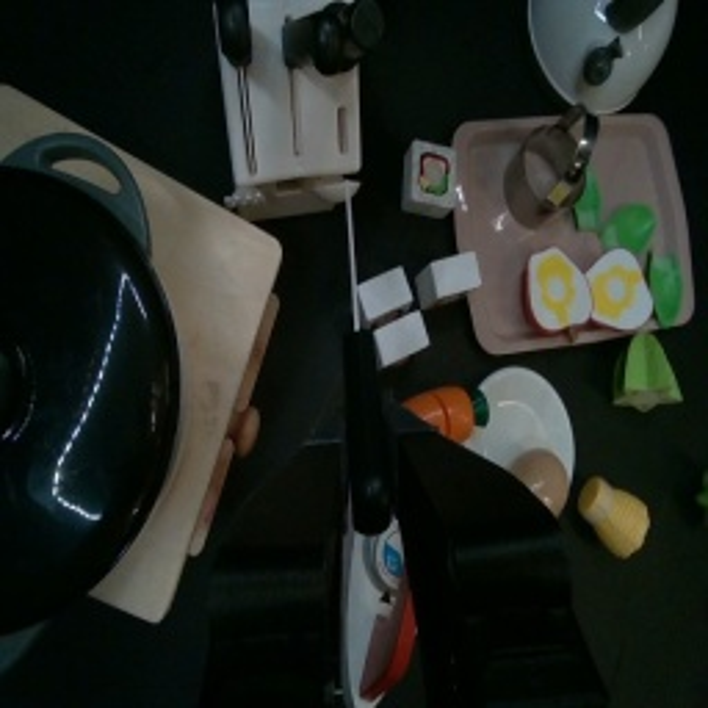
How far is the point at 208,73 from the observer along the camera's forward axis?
1.096 feet

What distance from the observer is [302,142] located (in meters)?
0.220

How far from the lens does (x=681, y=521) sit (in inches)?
14.90

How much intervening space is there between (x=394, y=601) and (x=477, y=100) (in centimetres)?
31.8

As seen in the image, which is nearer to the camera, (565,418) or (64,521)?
(64,521)

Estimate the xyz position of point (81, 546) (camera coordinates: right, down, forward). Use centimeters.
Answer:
(-8.3, 4.4, 13.3)

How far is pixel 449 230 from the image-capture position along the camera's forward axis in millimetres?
361

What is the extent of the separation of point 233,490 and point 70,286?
19.6 cm

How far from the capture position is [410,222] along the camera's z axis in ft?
1.166

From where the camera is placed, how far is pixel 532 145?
13.55 inches

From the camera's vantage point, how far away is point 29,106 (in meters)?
0.201

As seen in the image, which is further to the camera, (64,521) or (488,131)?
(488,131)

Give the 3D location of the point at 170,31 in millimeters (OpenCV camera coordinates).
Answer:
(-137, -190, 331)

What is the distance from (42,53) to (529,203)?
381mm

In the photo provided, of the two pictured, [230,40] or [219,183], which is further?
[219,183]

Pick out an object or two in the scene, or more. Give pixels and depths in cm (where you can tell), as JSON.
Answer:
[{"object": "pink tray", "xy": [501, 277], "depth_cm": 36.5}, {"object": "pairing knife", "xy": [355, 347]}, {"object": "wooden board", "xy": [244, 305], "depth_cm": 21.1}, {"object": "knife holder", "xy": [289, 125], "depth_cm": 21.5}, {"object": "black pan", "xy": [73, 333], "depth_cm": 13.5}]

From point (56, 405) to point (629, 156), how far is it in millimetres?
473

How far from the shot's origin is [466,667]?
0.228 feet
